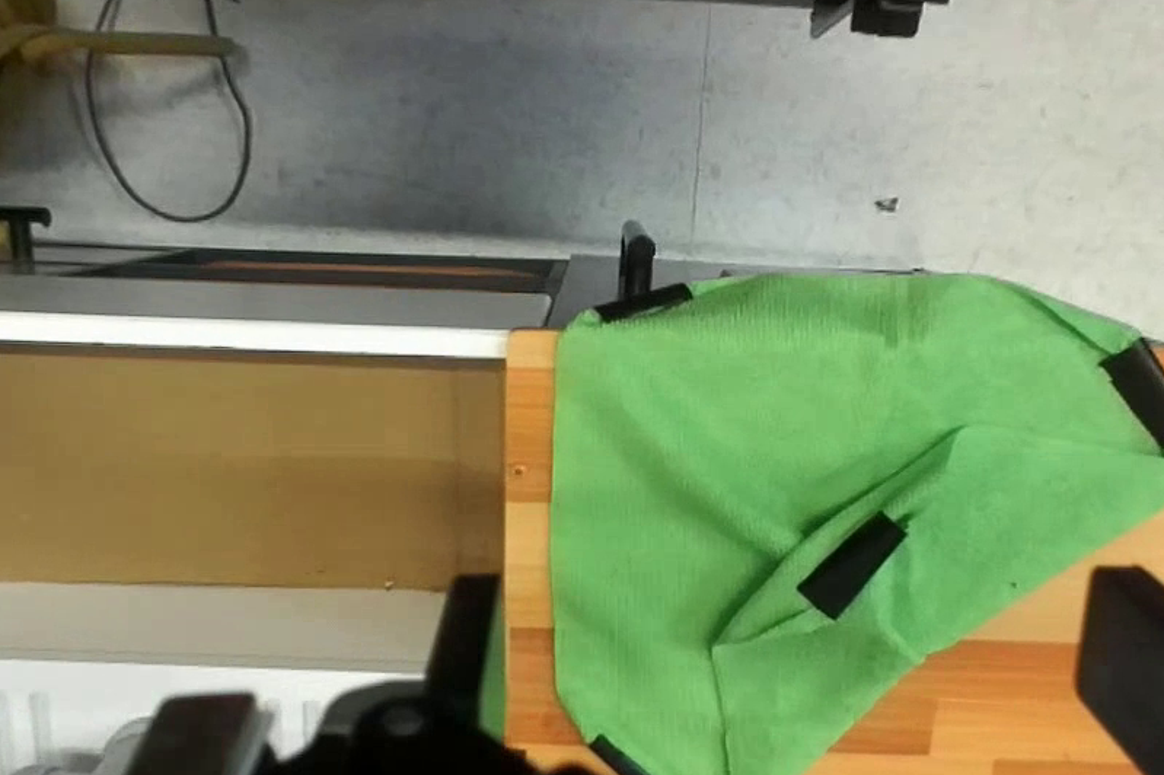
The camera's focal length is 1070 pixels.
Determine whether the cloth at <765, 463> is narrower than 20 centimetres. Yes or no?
no
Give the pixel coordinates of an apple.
no apple in this image
